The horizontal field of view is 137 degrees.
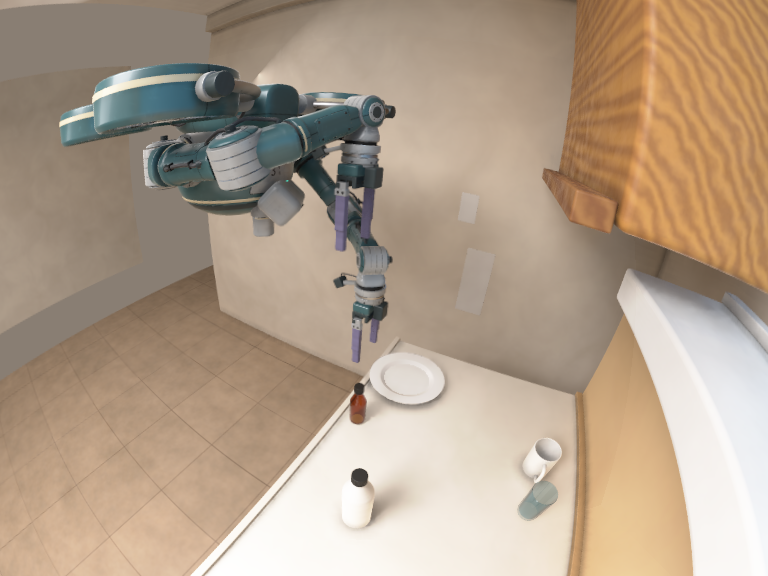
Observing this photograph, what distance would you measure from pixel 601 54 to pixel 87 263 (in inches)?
191.63

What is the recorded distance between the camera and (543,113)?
120.4cm

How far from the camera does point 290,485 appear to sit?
0.673 metres

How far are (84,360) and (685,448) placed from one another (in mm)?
3422

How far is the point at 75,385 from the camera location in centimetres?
163.1

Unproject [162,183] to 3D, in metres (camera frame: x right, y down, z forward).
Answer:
(-0.386, -0.182, 0.446)

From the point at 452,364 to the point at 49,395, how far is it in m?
2.989

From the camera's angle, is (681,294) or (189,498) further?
(189,498)

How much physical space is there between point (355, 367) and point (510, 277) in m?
1.319

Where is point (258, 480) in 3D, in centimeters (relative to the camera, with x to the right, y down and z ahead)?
(-69.0, 105.9, 145.3)

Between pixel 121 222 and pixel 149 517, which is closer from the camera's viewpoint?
pixel 149 517

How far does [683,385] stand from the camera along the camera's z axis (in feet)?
0.850

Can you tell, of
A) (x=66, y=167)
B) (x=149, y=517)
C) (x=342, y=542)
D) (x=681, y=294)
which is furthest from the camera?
(x=66, y=167)

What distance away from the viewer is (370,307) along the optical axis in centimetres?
67.6

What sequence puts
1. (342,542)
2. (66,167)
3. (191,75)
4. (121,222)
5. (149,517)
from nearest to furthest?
1. (191,75)
2. (342,542)
3. (149,517)
4. (66,167)
5. (121,222)

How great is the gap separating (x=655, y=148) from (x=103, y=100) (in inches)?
28.20

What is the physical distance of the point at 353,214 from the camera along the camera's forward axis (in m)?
0.767

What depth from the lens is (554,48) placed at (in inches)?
40.99

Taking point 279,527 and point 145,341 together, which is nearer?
point 279,527

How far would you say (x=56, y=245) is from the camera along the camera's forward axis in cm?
235.1

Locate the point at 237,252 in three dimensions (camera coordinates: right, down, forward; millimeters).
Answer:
(-1202, -291, 2438)

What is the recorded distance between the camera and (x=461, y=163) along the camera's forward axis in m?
1.474

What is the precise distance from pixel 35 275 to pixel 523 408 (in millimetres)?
4718
